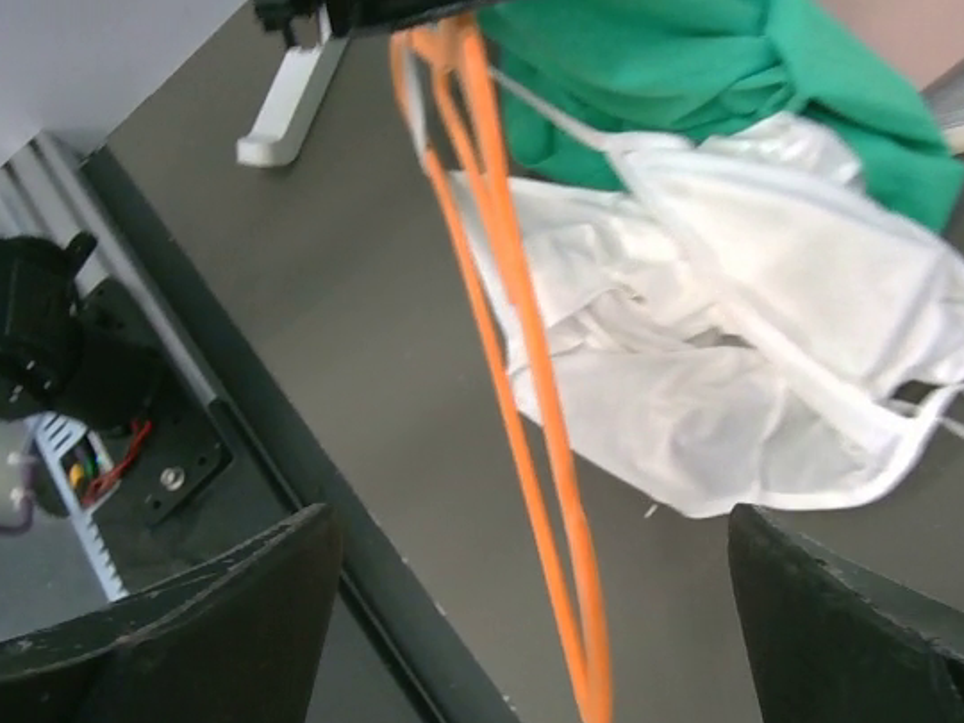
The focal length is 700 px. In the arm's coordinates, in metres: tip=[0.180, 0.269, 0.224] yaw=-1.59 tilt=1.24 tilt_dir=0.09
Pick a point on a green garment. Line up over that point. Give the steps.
Green garment: pixel (691, 61)
Going straight down, the gripper lands at: (664, 608)
Gap right in the picture ~ 0.037 m
Gap up in the picture ~ 0.244 m
Picture right, in the arm's axes = (cos(yaw), sin(yaw)) = (cos(-1.59), sin(-1.59)) = (-0.019, -1.000)
Picture up, in the arm's axes = (-sin(yaw), cos(yaw)) = (1.000, -0.019)
Move = gap right * picture right + gap up * picture up = 0.037 * (-0.019, -1.000) + 0.244 * (1.000, -0.019) = (0.243, -0.042) m
Goal = tip + move = (0.180, 0.269) + (0.243, -0.042) = (0.423, 0.227) m
Length of the move = sqrt(0.243**2 + (-0.042)**2) = 0.247 m
Lined up before the move (within 0.02 m)? 0.247 >= 0.02, so no
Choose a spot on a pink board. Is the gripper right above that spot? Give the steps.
Pink board: pixel (927, 33)
Going straight down, the gripper lands at: (664, 608)
Gap right in the picture ~ 0.156 m
Gap up in the picture ~ 0.283 m
Picture right, in the arm's axes = (cos(yaw), sin(yaw)) = (cos(-1.59), sin(-1.59)) = (-0.019, -1.000)
Picture up, in the arm's axes = (-sin(yaw), cos(yaw)) = (1.000, -0.019)
Move = gap right * picture right + gap up * picture up = 0.156 * (-0.019, -1.000) + 0.283 * (1.000, -0.019) = (0.280, -0.161) m
Goal = tip + move = (0.180, 0.269) + (0.280, -0.161) = (0.460, 0.108) m
Length of the move = sqrt(0.280**2 + (-0.161)**2) = 0.323 m
Lined up (within 0.02 m)? 0.323 >= 0.02, so no
